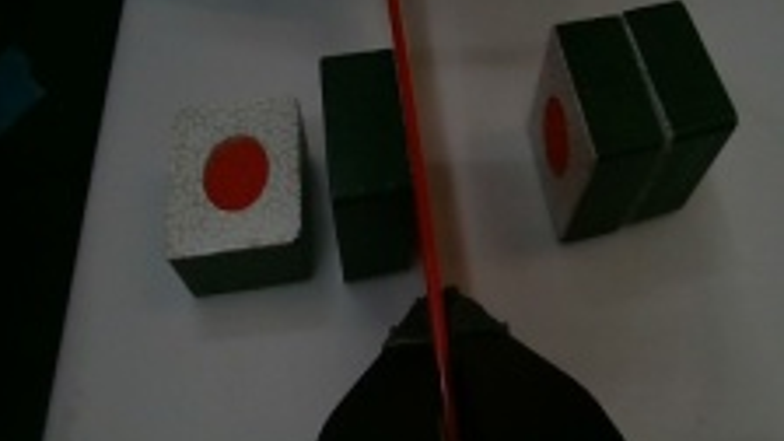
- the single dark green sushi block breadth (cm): 1.8
